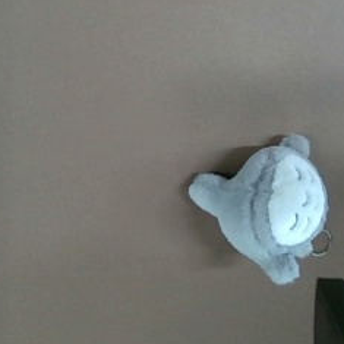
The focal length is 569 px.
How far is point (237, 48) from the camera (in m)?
0.47
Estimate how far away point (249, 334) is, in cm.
48.9
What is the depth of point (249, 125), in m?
0.48
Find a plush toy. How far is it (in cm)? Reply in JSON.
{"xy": [267, 210], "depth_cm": 40.8}
